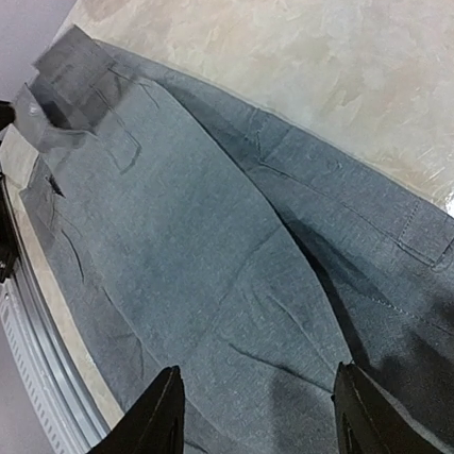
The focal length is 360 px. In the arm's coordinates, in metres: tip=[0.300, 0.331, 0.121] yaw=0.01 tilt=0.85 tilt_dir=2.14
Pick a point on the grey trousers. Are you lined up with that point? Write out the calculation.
Grey trousers: at (218, 246)
Where the gripper would land if lowered straight down: (357, 338)
Offset right in the picture ~ -0.085 m
Offset up in the picture ~ 0.056 m
Picture right, in the arm's axes = (cos(yaw), sin(yaw)) = (cos(0.01), sin(0.01)) = (1.000, 0.010)
Picture up, in the arm's axes = (-sin(yaw), cos(yaw)) = (-0.010, 1.000)
Move = offset right * picture right + offset up * picture up = -0.085 * (1.000, 0.010) + 0.056 * (-0.010, 1.000) = (-0.086, 0.055) m
Target = tip + move = (0.300, 0.331) + (-0.086, 0.055) = (0.214, 0.386) m
Length of the move = sqrt((-0.086)**2 + 0.055**2) = 0.102 m
Lined up (within 0.02 m)? 0.102 >= 0.02, so no
